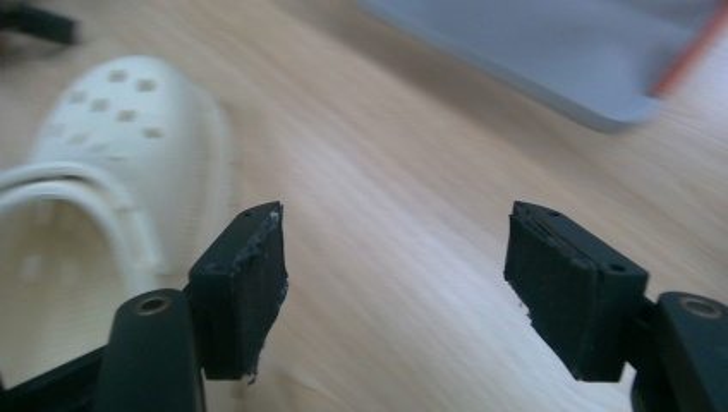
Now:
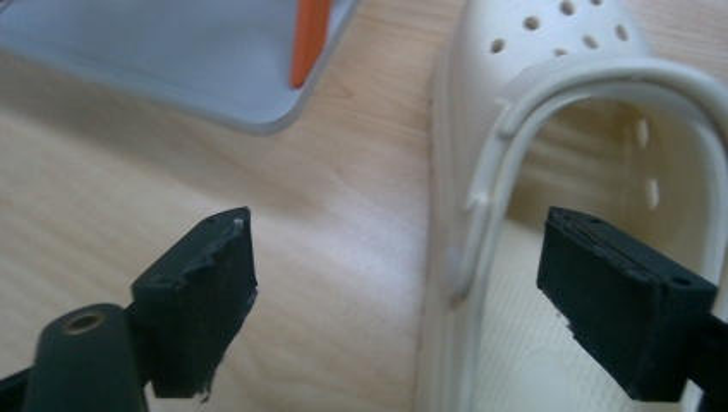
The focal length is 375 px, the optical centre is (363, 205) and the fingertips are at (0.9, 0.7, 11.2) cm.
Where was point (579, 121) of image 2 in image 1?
out of view
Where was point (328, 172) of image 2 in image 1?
[673, 183]
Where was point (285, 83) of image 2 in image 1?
[638, 91]
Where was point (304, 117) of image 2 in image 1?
[650, 127]
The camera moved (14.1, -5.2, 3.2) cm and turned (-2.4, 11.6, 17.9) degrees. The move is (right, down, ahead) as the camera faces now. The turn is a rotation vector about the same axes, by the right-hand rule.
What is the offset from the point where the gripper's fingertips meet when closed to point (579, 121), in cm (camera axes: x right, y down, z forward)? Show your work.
In image 1: out of view, so can't triangulate
Depth ≈ 20.3 cm
Right of the camera = (x − centre x) × depth / focal length = (579 − 363) × 20.3 / 375 = 11.7 cm
Down from the camera = (y − centre y) × depth / focal length = (121 − 205) × 20.3 / 375 = -4.5 cm
Offset = (right, down, depth) − fingertips = (11.7, -4.5, 20.3) − (0.9, 0.7, 11.2) = (10.8, -5.2, 9.1) cm
Would closing now pinch that exact spot? no
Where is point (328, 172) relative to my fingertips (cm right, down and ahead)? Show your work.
In image 1: (673, 183)
Lens distortion: small
Without the rotation = (673, 183) rotated by (2.4, -11.6, -17.9) degrees = (544, 99)
Shift in x = 544 − 328 = 216 px
Pixels from centre = 544 − 363 = 181 px
Depth = (focal length × move right − pixels from centre × move ahead) / shift = (375 × 14.1 − 181 × 3.2) / 216 = (5287.5 − 579.2) / 216 = 4708.3 / 216 = 21.8 cm
Right of the camera = (x − centre x) × depth / focal length = (328 − 363) × 21.8 / 375 = -2.0 cm
Down from the camera = (y − centre y) × depth / focal length = (172 − 205) × 21.8 / 375 = -1.9 cm
Offset = (right, down, depth) − fingertips = (-2.0, -1.9, 21.8) − (0.9, 0.7, 11.2) = (-2.9, -2.6, 10.6) cm
Would closing now pinch that exact spot? no
